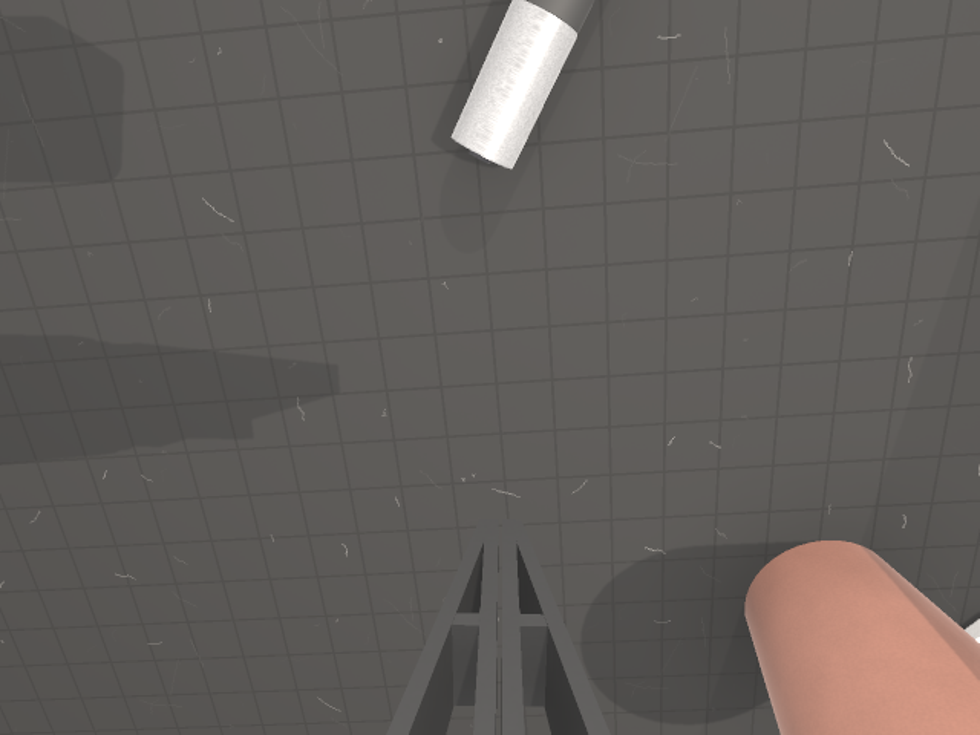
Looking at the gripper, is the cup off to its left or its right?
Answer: It's right for the cup.
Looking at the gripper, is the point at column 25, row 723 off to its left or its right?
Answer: It's left for the point at column 25, row 723.
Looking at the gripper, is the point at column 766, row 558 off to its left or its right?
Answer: It's right for the point at column 766, row 558.
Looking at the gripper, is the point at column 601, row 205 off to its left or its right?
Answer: It's right for the point at column 601, row 205.
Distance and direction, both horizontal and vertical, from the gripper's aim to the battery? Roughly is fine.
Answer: Adjust 0 cm to the right and 8 cm up.
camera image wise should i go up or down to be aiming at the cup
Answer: Shift down.
